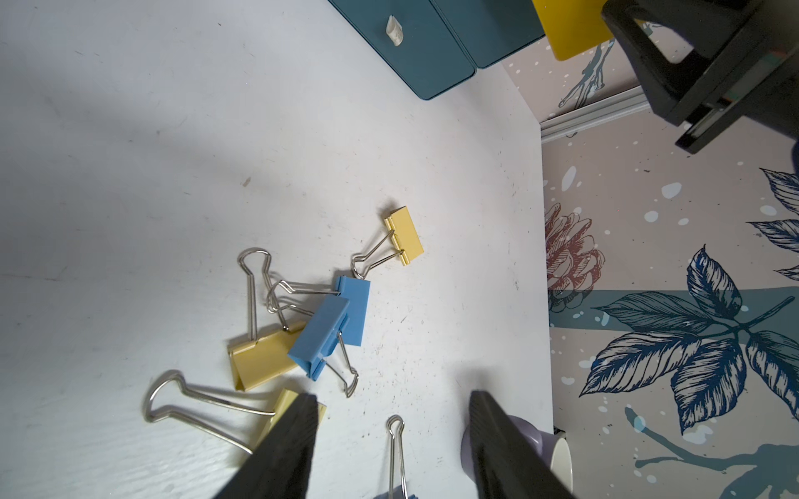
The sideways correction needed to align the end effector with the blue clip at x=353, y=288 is 3.4 cm left.
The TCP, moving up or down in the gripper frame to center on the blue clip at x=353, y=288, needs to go 4.9 cm down.
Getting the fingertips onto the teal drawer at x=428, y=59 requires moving 3.7 cm right, 11.7 cm up and 28.9 cm forward.
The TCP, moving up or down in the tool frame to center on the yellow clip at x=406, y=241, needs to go 4.0 cm down.
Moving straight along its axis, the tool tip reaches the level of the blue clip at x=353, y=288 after 13.1 cm.
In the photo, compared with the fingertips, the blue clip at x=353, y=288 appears higher.
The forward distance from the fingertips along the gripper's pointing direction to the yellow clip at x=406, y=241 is 19.4 cm.
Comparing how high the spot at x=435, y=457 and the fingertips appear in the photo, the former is lower.
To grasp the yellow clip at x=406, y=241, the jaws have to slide right.
